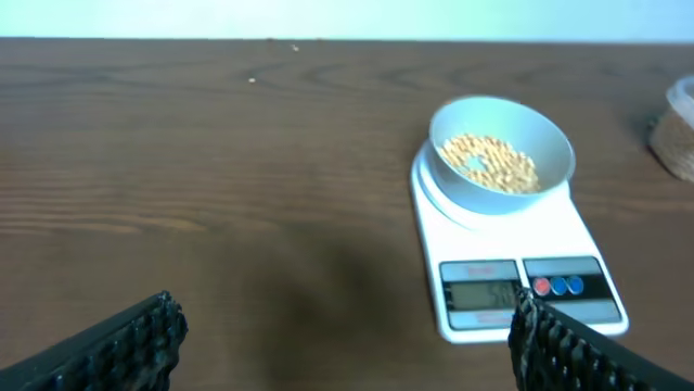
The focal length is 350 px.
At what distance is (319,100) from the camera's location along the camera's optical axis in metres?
0.454

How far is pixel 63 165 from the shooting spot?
0.366 metres

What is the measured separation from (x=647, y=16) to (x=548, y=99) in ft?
0.893

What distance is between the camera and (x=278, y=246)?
319 millimetres

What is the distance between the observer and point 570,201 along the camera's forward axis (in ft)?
1.207

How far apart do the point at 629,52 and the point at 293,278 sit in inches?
25.74

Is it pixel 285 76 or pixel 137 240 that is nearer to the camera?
pixel 137 240

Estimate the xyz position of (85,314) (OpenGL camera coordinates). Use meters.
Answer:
(-0.208, -0.092, -0.273)

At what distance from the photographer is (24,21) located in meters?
0.498

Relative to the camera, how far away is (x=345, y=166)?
38.3cm

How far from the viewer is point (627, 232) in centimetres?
34.6

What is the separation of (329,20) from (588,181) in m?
0.411

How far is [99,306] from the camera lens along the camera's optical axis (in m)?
0.277

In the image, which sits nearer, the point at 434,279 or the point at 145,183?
the point at 434,279

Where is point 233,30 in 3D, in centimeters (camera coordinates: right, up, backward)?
(-17.6, 25.0, -52.9)

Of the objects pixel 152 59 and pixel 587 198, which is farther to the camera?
pixel 152 59

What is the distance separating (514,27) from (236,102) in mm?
447

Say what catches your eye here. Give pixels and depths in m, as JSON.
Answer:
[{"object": "white scale", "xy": [510, 270], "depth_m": 0.292}, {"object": "pale bowl", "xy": [501, 152], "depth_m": 0.339}]
